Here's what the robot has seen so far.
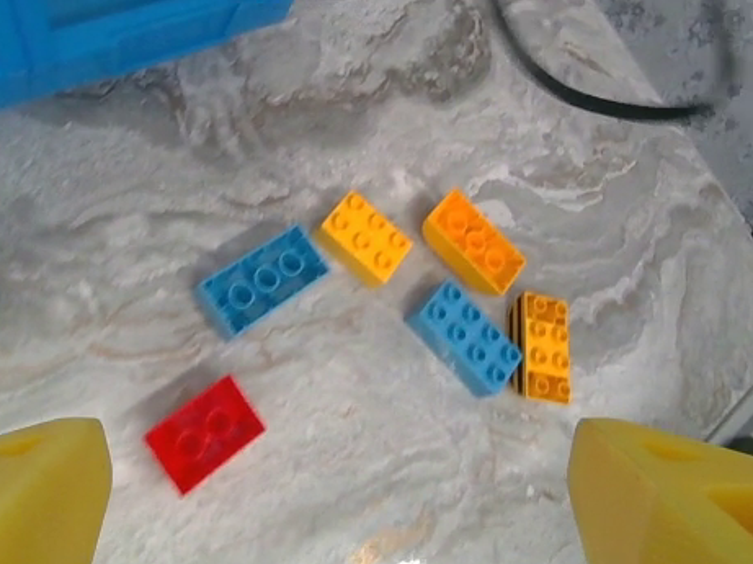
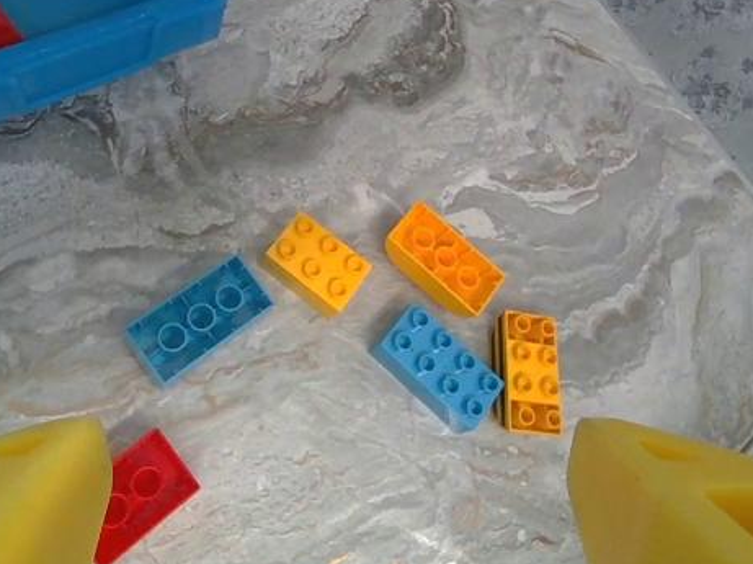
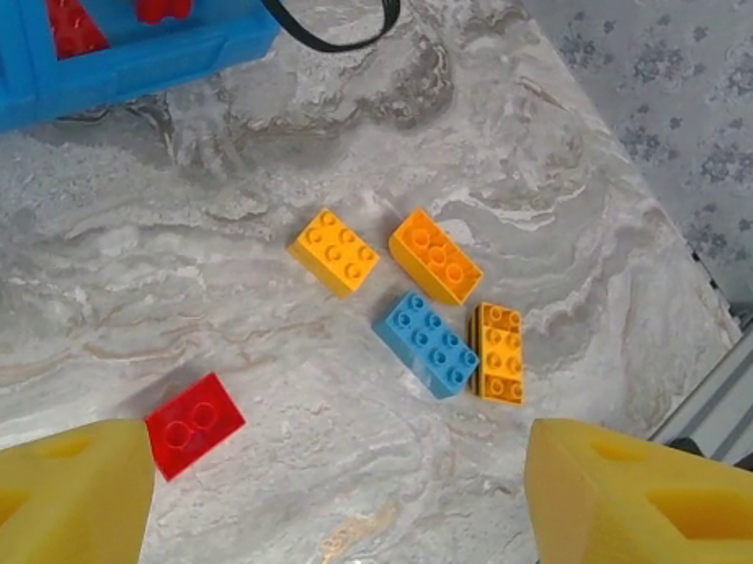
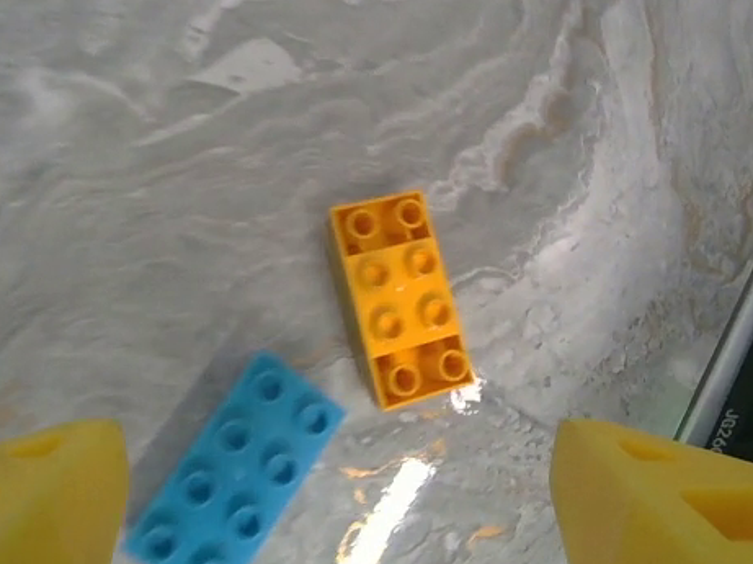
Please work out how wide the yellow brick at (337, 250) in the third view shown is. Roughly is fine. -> Approximately 2 inches.
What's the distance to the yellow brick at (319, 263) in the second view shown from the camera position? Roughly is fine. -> 13 inches or so.
